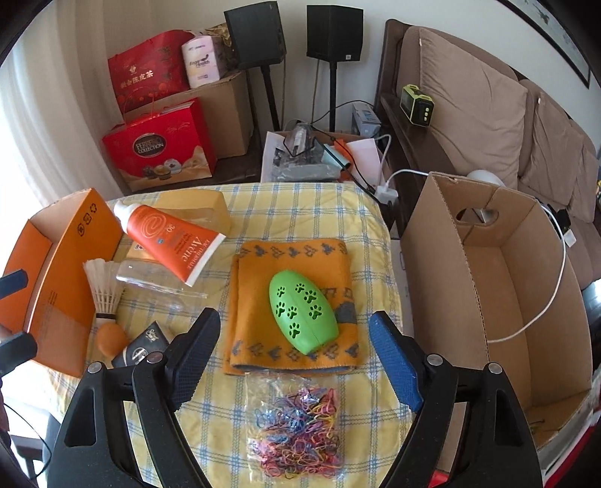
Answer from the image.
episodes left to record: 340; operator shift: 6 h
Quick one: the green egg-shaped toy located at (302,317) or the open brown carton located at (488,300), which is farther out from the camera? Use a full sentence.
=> Measured from the camera, the farther of the open brown carton located at (488,300) and the green egg-shaped toy located at (302,317) is the open brown carton.
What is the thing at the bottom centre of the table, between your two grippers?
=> It's a clear plastic bag full of small, colourful pieces.
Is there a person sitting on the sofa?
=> No, nobody's sitting there.
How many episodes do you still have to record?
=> 340 episodes
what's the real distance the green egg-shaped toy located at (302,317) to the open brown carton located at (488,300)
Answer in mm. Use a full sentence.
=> The distance of the green egg-shaped toy located at (302,317) from the open brown carton located at (488,300) is about 337 millimetres.
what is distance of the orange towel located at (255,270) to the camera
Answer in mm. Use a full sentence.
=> Looking through the camera, the orange towel located at (255,270) is about 216 millimetres away.
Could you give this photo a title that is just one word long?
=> Tabletop
